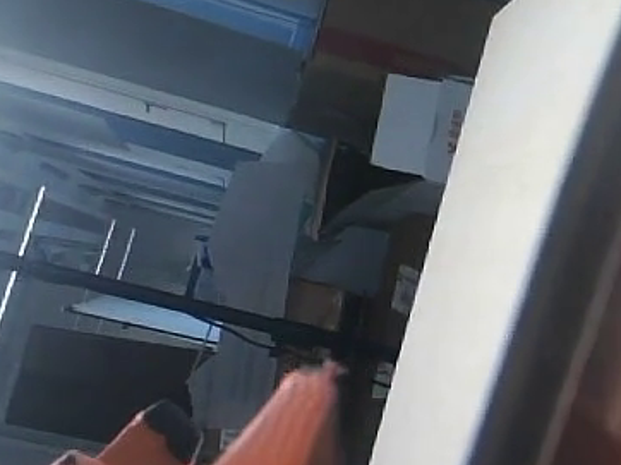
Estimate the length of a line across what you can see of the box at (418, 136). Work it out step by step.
Actual span ≈ 19.5 cm
Edges: (411, 173), (430, 80)
Span in pixels = √((430 - 411)² + (173 - 80)²) = 95 px
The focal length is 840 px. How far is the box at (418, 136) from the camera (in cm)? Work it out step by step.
Depth = focal length × actual span / span in pixels = 840 × 19.5 / 95 = 172.4 cm
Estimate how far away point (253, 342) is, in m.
1.788
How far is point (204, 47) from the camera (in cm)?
254.1
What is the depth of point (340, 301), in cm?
191.2
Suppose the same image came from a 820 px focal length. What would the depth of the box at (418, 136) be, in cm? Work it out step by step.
Depth = focal length × actual span / span in pixels = 820 × 19.5 / 95 = 168.3 cm
